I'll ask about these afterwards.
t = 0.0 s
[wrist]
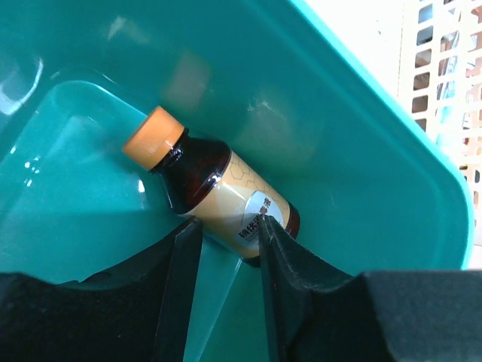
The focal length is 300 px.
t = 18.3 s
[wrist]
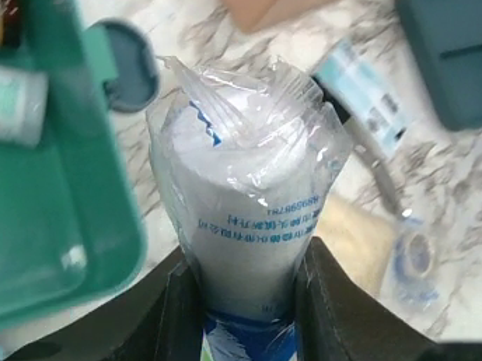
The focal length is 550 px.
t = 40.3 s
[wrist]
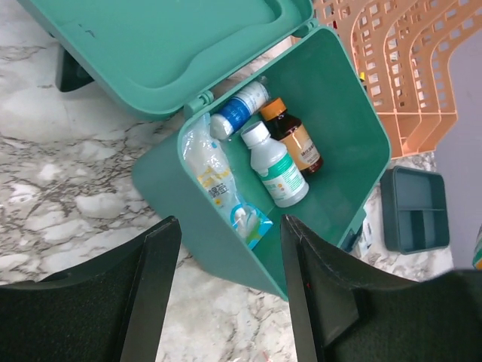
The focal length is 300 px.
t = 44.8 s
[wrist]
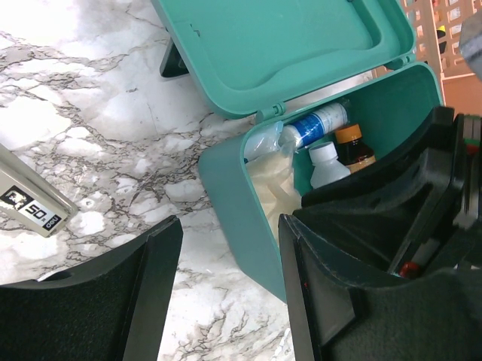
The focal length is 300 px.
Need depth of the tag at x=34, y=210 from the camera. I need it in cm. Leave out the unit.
21.6
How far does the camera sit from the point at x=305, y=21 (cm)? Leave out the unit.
26.1
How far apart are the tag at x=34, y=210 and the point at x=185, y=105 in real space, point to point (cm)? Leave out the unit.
16.1
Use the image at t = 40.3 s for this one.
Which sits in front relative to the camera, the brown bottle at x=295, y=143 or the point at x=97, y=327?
point at x=97, y=327
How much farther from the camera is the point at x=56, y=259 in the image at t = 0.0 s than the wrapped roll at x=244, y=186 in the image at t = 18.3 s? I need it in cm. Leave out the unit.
4.8
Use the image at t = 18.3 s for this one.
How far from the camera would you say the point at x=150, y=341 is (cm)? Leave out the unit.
8.2
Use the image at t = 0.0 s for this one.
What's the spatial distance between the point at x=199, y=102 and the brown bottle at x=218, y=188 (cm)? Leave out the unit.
3.9
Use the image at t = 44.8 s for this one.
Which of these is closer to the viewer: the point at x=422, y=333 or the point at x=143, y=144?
point at x=422, y=333
